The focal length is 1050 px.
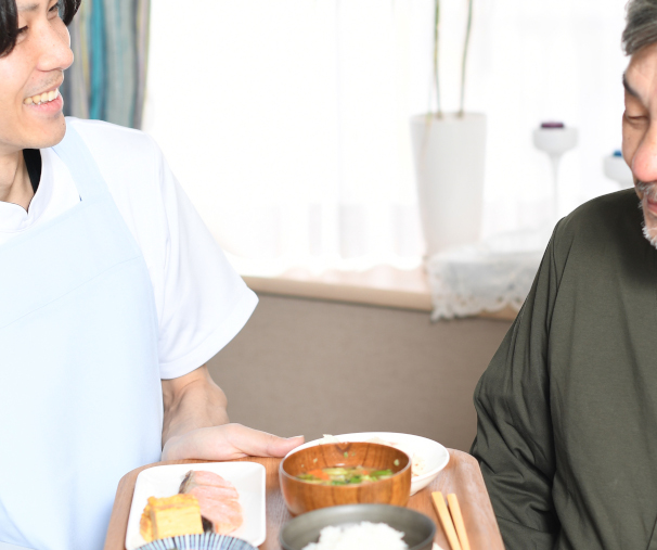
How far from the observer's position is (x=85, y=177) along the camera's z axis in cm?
169

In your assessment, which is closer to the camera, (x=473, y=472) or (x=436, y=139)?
(x=473, y=472)

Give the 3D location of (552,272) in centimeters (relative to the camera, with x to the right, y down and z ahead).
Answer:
(35, 0, 163)

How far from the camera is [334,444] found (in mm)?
1277

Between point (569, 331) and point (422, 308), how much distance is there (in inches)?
73.7

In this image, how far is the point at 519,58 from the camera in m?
3.29

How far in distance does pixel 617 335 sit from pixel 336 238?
220 centimetres

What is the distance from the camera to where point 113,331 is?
1.64 meters

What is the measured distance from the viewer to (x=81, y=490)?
1580 mm

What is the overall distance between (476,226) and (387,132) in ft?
1.45

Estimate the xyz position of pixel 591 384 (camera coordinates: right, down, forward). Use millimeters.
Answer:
(380, 158, 1511)

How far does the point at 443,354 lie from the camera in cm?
345

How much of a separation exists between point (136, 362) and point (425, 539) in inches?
30.6

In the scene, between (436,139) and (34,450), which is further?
(436,139)

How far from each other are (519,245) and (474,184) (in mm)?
245

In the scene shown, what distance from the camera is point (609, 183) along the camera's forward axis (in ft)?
10.7

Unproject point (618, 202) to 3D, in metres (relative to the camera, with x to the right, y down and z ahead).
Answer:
(0.46, -0.12, 1.66)

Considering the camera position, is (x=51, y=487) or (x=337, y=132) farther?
(x=337, y=132)

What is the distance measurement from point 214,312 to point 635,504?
0.81m

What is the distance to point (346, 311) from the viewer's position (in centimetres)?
363

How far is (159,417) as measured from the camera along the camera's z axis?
69.5 inches
